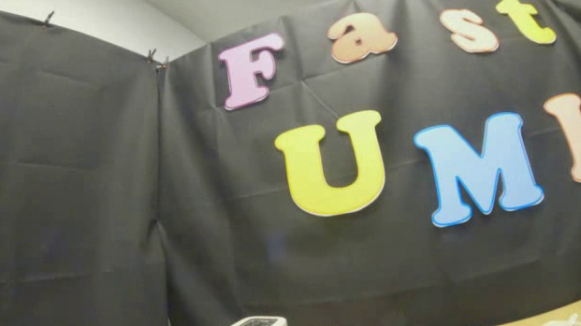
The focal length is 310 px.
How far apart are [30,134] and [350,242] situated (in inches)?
45.07

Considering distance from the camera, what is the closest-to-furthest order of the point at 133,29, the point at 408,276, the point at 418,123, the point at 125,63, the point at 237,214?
the point at 408,276, the point at 418,123, the point at 237,214, the point at 125,63, the point at 133,29

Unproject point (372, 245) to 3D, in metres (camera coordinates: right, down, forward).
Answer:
(0.247, 0.265, 0.824)

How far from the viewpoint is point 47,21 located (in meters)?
0.885

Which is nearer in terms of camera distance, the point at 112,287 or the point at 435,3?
the point at 112,287

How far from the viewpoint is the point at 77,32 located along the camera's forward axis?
1042 millimetres

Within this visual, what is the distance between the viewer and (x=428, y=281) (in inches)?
29.05

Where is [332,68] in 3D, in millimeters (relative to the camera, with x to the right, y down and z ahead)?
(164, -400, 1063)

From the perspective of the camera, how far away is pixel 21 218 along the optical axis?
632mm

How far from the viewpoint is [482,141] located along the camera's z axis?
2.595 feet

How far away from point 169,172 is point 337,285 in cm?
83.7

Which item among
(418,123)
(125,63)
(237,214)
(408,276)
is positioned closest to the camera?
(408,276)

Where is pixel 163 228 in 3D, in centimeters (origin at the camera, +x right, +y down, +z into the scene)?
(-51.5, 29.8, 111.1)

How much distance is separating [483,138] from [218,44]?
4.084 ft

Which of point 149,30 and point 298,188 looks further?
point 149,30

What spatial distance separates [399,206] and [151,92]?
4.266ft

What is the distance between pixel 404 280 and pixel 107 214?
103.9 cm

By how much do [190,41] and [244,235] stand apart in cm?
228.3

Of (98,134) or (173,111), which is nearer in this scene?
(98,134)

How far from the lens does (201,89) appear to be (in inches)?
50.97

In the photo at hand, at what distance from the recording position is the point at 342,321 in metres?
0.781

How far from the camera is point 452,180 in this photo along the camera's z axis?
792 mm

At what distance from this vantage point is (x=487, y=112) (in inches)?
31.63
